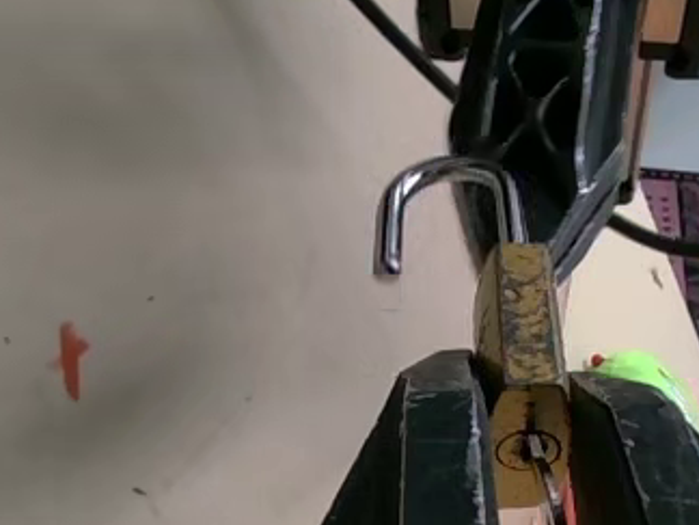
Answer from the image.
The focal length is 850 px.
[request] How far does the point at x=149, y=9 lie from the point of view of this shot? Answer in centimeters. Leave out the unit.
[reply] 25.2
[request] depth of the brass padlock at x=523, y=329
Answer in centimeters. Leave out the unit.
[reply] 10.2
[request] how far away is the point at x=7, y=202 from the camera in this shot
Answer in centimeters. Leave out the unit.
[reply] 19.6
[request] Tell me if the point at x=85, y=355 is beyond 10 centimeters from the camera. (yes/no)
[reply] Yes.
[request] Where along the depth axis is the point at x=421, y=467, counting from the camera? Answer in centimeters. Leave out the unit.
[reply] 7.1
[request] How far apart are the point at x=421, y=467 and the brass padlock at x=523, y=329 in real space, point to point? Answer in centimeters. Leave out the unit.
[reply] 3.6
